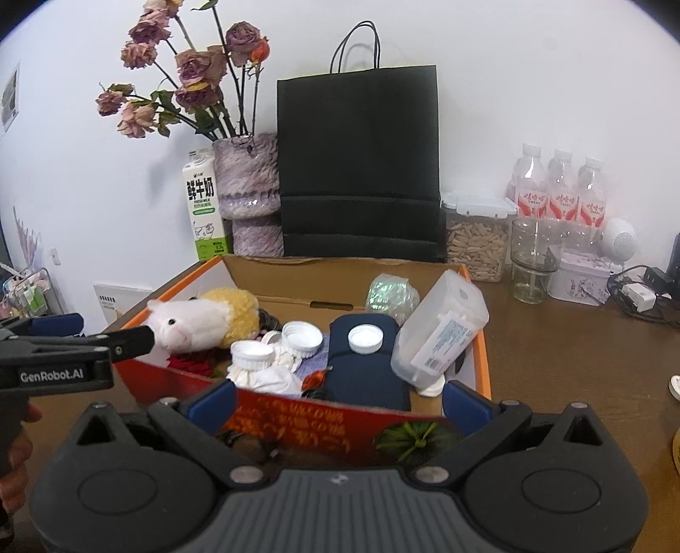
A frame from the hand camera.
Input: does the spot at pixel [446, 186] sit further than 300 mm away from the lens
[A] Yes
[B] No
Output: A
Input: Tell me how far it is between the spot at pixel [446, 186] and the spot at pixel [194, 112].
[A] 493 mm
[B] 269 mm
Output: A
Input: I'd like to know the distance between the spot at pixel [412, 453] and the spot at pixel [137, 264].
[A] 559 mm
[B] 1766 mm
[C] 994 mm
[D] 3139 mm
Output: C
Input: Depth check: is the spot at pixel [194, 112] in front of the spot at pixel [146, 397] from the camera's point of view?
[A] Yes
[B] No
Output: B
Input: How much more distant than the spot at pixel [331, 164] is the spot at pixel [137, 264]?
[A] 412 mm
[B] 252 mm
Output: A
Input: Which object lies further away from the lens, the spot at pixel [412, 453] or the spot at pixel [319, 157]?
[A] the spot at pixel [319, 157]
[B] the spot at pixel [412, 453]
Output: A
